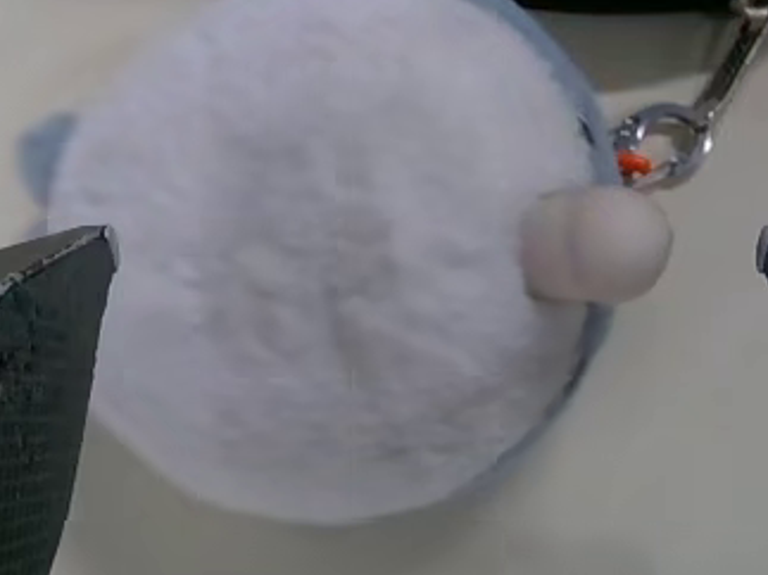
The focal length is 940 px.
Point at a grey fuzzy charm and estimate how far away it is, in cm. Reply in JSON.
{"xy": [353, 253], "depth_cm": 12.0}
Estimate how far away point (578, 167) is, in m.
0.13
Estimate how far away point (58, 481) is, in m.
0.08
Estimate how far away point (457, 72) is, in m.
0.13
